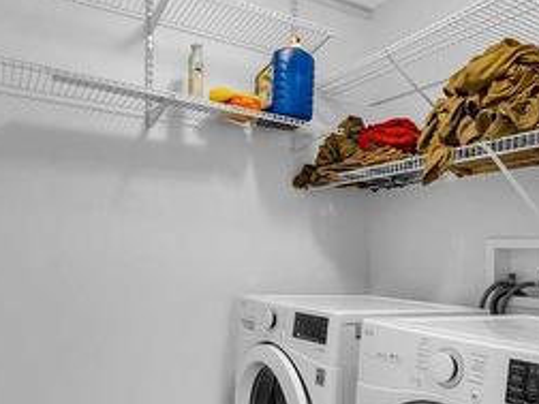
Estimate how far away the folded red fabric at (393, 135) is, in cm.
194.5
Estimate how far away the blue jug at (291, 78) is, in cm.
198.6
